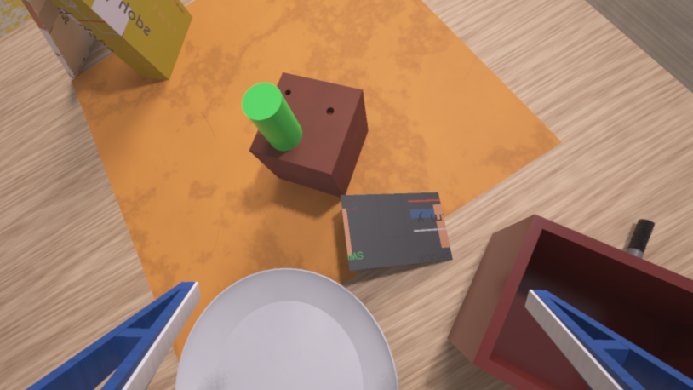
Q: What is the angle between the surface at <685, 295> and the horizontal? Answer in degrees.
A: approx. 89 degrees
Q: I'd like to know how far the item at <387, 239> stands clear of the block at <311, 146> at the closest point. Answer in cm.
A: approx. 0.7 centimeters
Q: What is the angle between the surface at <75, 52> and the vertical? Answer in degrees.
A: approx. 38 degrees
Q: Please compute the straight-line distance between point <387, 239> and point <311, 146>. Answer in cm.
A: approx. 9.8 centimeters
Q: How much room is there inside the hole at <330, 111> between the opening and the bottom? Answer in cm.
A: approx. 0.6 centimeters
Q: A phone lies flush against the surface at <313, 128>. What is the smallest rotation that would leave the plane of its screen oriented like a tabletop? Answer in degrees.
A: approx. 0 degrees
